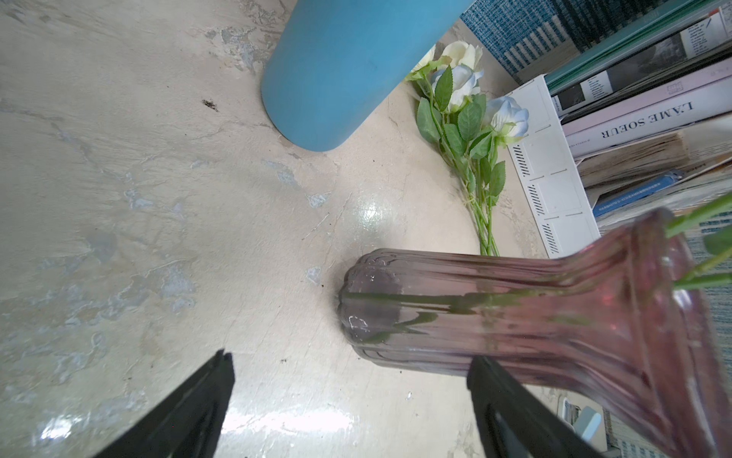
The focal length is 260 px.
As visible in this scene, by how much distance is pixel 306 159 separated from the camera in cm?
25.9

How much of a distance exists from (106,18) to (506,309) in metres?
0.328

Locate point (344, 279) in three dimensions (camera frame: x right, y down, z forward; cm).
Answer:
(-1.0, 5.3, 25.9)

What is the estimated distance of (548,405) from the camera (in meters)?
0.427

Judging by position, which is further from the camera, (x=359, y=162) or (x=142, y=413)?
(x=359, y=162)

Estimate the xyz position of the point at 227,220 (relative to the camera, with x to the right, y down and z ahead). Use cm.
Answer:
(-10.4, -0.2, 20.9)

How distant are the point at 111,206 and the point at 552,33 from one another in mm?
775

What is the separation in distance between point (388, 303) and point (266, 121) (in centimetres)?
19.0

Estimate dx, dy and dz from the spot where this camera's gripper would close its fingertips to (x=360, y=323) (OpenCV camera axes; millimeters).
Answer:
(5, 31, 124)

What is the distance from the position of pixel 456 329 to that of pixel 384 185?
18.8 cm

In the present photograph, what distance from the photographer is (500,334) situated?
0.452 feet

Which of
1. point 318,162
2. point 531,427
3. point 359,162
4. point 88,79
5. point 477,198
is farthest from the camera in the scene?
point 477,198

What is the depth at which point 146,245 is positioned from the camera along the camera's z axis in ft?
0.586

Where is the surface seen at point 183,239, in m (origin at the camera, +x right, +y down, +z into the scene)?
(-0.127, 0.012, 0.191)

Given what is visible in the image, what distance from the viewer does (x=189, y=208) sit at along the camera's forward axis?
0.197 meters

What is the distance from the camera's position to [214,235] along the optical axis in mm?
202

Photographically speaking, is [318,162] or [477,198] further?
[477,198]

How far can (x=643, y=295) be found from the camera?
8.6 cm

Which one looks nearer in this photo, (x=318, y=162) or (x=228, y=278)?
(x=228, y=278)

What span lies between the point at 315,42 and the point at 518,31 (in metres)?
0.599

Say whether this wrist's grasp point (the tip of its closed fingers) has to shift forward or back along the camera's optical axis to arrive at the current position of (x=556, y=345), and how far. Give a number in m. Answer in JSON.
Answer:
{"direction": "forward", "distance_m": 0.020}

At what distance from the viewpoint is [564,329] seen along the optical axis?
11.1 centimetres

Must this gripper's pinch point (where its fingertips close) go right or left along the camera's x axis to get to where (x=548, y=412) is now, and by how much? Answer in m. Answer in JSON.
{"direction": "right", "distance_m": 0.050}

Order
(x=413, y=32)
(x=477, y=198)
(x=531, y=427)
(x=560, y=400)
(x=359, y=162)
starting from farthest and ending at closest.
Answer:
(x=560, y=400) > (x=477, y=198) > (x=359, y=162) > (x=413, y=32) > (x=531, y=427)

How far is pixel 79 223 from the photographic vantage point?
162 mm

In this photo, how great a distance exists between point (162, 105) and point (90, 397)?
18.9 cm

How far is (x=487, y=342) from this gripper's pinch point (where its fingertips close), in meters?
0.090
